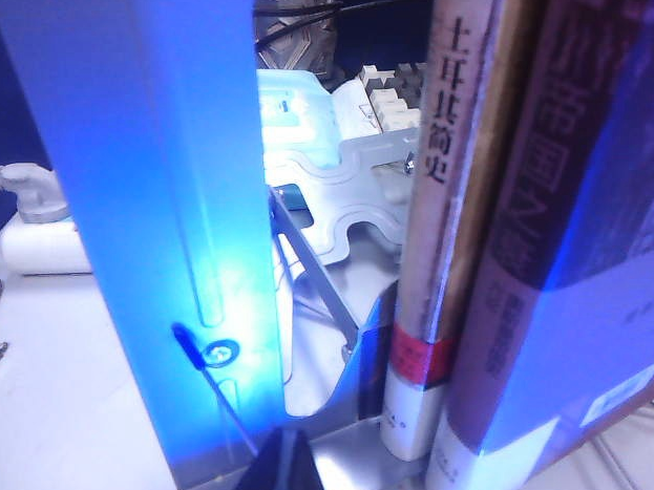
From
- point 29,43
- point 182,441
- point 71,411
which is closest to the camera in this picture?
point 29,43

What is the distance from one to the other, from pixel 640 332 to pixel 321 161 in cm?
21.8

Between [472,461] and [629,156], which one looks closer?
[629,156]

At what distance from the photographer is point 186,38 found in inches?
2.88

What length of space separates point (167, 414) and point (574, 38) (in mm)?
126

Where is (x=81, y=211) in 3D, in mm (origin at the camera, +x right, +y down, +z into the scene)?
(-43, -6, 85)

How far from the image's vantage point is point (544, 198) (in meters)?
0.090

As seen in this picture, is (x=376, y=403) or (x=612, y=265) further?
(x=376, y=403)

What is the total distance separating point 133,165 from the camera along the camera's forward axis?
8.3 cm

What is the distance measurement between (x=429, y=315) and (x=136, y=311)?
0.073 metres

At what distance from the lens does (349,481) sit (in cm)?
17.4

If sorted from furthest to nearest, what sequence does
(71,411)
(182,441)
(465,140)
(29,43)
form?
1. (71,411)
2. (182,441)
3. (465,140)
4. (29,43)

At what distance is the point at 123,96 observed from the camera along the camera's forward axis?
0.076 metres

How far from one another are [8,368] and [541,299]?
0.267 m

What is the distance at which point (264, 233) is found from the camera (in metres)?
0.104

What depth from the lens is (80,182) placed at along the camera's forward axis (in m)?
0.082

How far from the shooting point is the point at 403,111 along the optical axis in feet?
1.184

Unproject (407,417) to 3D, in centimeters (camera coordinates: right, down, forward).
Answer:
(2.7, 5.8, 16.1)

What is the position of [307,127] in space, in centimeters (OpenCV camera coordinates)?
(-1.4, -8.3, 33.8)

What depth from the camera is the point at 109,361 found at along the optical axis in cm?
25.7

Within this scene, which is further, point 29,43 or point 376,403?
point 376,403

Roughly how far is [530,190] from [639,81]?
0.026 meters

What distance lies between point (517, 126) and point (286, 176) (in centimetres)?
22.0
